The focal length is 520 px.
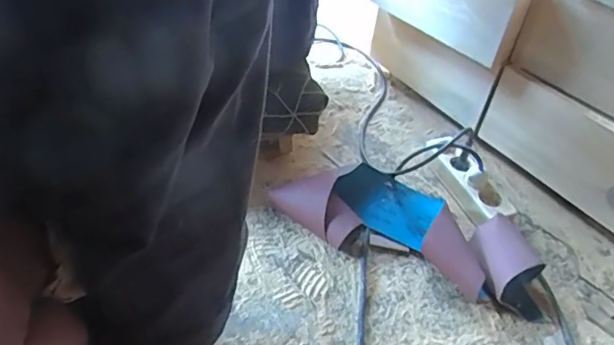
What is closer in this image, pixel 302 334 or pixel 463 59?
pixel 302 334

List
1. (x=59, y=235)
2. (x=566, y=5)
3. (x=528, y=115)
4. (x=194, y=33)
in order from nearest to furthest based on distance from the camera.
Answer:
1. (x=194, y=33)
2. (x=59, y=235)
3. (x=566, y=5)
4. (x=528, y=115)

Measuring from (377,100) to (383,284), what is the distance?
1.374 ft

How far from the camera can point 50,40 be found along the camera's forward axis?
23.1 cm

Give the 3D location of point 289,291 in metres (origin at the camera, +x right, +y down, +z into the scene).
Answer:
(-0.024, 0.160, 0.706)

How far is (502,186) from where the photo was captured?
87.8 centimetres

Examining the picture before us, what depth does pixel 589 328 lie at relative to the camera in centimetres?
70.3

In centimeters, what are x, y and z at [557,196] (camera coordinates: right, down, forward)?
(41.5, 3.9, 86.5)

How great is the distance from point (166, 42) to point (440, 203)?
64.9 cm

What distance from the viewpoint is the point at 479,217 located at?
32.02 inches

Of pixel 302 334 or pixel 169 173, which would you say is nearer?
pixel 169 173

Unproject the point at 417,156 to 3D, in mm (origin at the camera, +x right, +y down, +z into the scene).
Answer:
(196, -28, 922)

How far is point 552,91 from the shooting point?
800mm

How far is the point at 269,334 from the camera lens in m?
0.66

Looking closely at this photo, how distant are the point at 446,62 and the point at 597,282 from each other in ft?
1.43

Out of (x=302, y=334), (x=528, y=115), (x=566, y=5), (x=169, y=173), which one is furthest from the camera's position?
(x=528, y=115)

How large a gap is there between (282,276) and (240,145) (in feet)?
1.54

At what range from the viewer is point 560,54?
0.77m

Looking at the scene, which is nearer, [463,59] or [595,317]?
[595,317]

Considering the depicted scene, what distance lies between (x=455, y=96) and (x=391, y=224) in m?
0.30

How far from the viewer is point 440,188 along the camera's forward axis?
2.875ft

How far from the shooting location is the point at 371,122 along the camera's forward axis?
988 millimetres

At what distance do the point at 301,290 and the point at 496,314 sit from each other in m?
0.27
